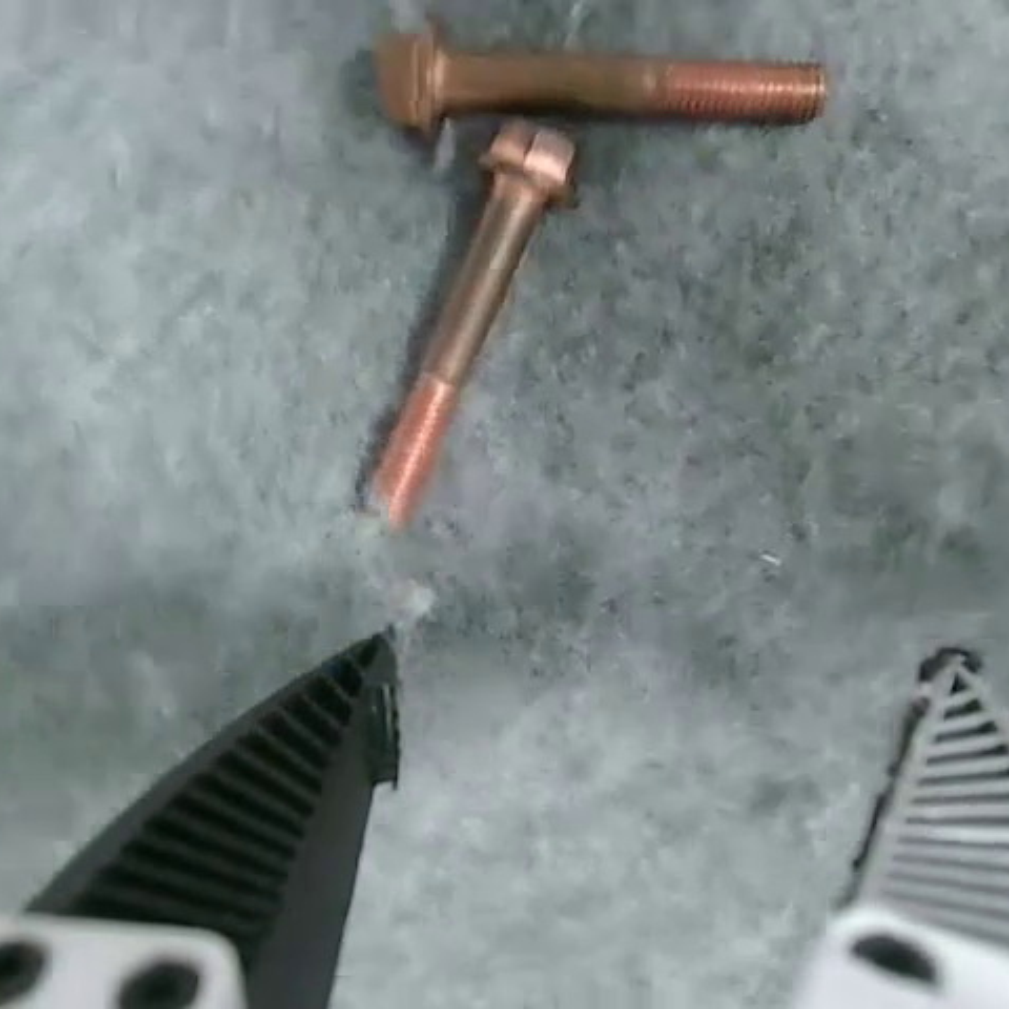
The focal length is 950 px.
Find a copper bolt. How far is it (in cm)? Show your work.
Pixel: (467, 316)
Endpoints: (399, 526), (539, 128)
Apparent size = √((539 − 399)² + (526 − 128)²) = 422 px
True size ≈ 7.5 cm
Depth = focal length × true size ÷ apparent size = 950 × 7.5 ÷ 422 = 16.9 cm
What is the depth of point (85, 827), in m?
0.20
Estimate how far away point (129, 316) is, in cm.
19.0
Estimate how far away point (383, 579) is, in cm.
18.6
